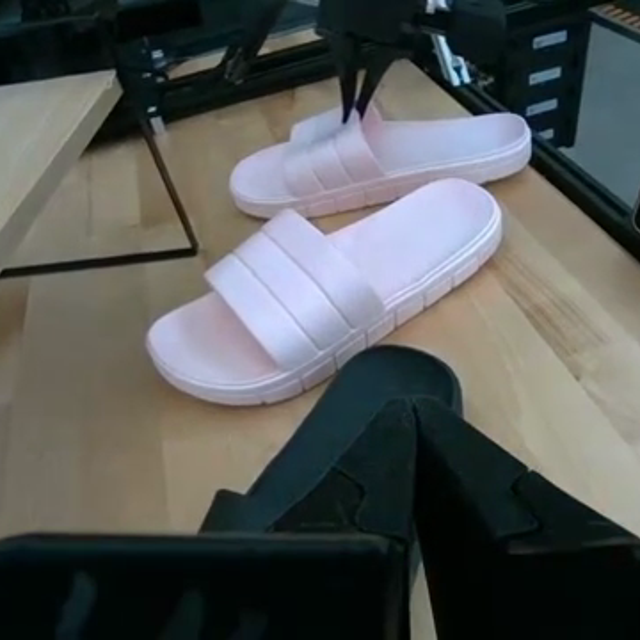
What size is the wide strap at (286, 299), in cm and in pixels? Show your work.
Actual span ~ 6.9 cm
Edge pixels: (249, 331), (340, 254)
Apparent span = sqrt((340 - 249)**2 + (331 - 254)**2) = 119 px
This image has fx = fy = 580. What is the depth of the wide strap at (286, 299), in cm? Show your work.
Depth = focal length * actual span / apparent span = 580 * 6.9 / 119 = 33.6 cm
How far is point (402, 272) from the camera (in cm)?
36.7
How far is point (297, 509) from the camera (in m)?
0.064
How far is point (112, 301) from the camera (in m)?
0.440
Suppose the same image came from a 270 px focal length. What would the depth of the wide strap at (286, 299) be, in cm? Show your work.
Depth = focal length * actual span / apparent span = 270 * 6.9 / 119 = 15.7 cm
